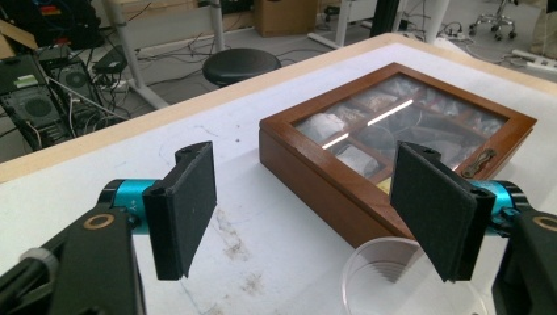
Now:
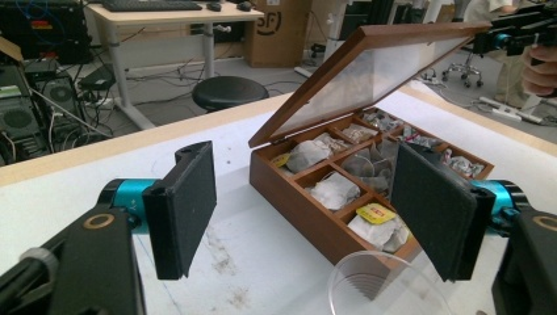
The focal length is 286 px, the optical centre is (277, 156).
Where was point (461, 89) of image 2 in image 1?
[491, 43]
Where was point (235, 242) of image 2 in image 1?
[247, 225]
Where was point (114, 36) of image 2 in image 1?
[121, 15]
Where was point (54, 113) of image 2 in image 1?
[72, 99]
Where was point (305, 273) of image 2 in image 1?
[321, 255]
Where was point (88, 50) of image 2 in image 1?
[98, 33]
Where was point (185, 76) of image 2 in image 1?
[196, 52]
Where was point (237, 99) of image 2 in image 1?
[248, 72]
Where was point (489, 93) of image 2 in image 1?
[523, 45]
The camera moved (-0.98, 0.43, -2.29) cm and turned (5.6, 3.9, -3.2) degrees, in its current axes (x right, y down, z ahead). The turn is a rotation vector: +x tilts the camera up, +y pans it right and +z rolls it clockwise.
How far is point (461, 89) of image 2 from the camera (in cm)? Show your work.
In image 1: (491, 43)
Lens distortion: small
Without the rotation = (491, 43) rotated by (-5.6, -3.9, 3.2) degrees = (461, 89)
Shift in x = 461 − 461 = 0 px, too small to triangulate
Depth by eye ≈ 284.2 cm
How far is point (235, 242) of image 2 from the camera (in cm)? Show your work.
In image 1: (247, 225)
Lens distortion: small
Without the rotation = (247, 225) rotated by (-5.6, -3.9, 3.2) degrees = (221, 254)
Shift in x = 221 − 235 = -14 px
Pixels from centre = 221 − 277 = -56 px
Depth = (focal length × move right − pixels from centre × move ahead) / shift = (286 × (-0.98) − (-56) × (-2.29)) / (-14) = (-280.28 − 128.24) / (-14) = -408.52 / (-14) = 29.2 cm
